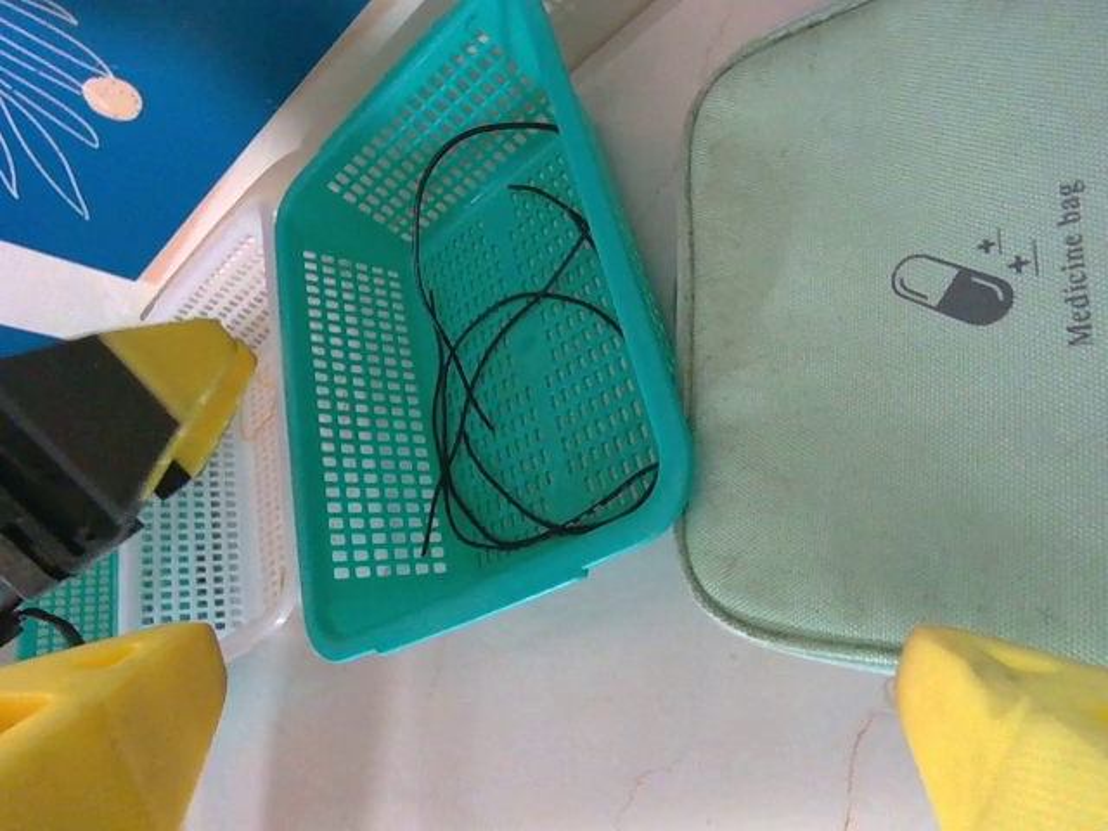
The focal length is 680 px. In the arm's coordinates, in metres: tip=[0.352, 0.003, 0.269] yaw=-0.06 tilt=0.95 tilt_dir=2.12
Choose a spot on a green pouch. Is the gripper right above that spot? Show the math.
Green pouch: at (894, 293)
Where the gripper would land: (877, 624)
Gap right in the image: about 0.017 m
Gap up in the image: about 0.113 m
Image right, in the arm's axes = (cos(yaw), sin(yaw)) = (cos(-0.06), sin(-0.06)) = (0.998, -0.060)
Image up, in the arm's axes = (-sin(yaw), cos(yaw)) = (0.060, 0.998)
Move = gap right * image right + gap up * image up = 0.017 * (0.998, -0.060) + 0.113 * (0.060, 0.998) = (0.024, 0.112) m
New position = tip + move = (0.352, 0.003) + (0.024, 0.112) = (0.376, 0.115) m
Length of the move = sqrt(0.024^2 + 0.112^2) = 0.115 m
Lined up (within 0.02 m)? 0.115 >= 0.02, so no
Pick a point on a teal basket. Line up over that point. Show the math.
Teal basket: at (575, 393)
Where the gripper would land: (877, 624)
Gap right in the image: about -0.185 m
Gap up in the image: about 0.132 m
Image right, in the arm's axes = (cos(yaw), sin(yaw)) = (cos(-0.06), sin(-0.06)) = (0.998, -0.060)
Image up, in the arm's axes = (-sin(yaw), cos(yaw)) = (0.060, 0.998)
Move = gap right * image right + gap up * image up = -0.185 * (0.998, -0.060) + 0.132 * (0.060, 0.998) = (-0.177, 0.143) m
New position = tip + move = (0.352, 0.003) + (-0.177, 0.143) = (0.175, 0.146) m
Length of the move = sqrt((-0.177)^2 + 0.143^2) = 0.228 m
Lined up already (within 0.02 m)? 0.228 >= 0.02, so no
